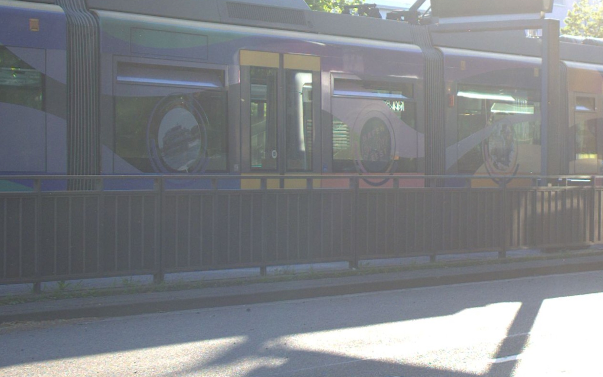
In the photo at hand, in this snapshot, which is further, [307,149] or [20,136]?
[307,149]

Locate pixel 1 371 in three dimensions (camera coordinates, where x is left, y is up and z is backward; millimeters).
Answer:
(1919, -1160, -10554)

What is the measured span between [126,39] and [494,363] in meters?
7.62

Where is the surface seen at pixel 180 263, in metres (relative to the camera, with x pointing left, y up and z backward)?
(1.08, -0.67, -14.66)

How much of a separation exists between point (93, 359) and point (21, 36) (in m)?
6.21

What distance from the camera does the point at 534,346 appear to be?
1249 cm

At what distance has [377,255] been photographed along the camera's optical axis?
16884 mm

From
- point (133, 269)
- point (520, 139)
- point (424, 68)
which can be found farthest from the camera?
point (520, 139)

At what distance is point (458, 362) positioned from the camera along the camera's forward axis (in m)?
11.4

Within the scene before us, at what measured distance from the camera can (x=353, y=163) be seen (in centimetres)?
2081

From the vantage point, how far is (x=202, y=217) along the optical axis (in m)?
14.8

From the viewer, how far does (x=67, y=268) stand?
1358cm

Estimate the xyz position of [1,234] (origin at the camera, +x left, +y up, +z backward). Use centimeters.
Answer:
(238, -36, -1309)

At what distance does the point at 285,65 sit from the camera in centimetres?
1984

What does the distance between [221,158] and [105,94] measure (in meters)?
1.92

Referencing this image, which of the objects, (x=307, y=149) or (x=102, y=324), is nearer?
(x=102, y=324)

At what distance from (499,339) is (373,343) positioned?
1.08 meters

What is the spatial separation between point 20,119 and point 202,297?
11.1ft

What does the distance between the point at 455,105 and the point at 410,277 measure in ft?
20.3

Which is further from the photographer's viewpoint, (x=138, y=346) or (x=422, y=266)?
(x=422, y=266)

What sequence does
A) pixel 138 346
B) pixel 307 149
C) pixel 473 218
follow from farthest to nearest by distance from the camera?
pixel 307 149
pixel 473 218
pixel 138 346

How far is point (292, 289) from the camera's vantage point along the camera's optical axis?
15283 mm

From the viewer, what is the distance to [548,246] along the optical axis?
19.5 metres
